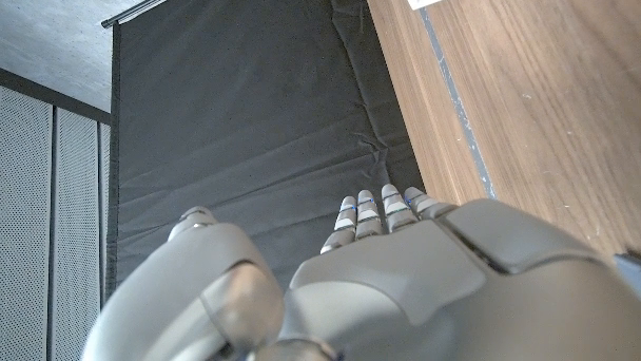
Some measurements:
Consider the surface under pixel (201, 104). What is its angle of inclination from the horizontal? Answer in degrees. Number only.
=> 88
